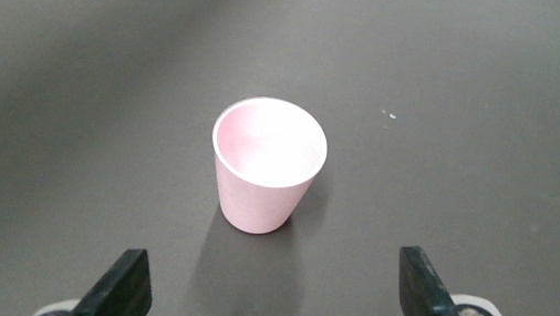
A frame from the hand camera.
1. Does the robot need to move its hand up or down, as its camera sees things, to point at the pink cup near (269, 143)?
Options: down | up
up
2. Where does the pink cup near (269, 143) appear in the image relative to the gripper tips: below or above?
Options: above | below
above
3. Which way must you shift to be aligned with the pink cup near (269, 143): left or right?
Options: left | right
left
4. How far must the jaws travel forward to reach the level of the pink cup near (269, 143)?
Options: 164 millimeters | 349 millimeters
164 millimeters
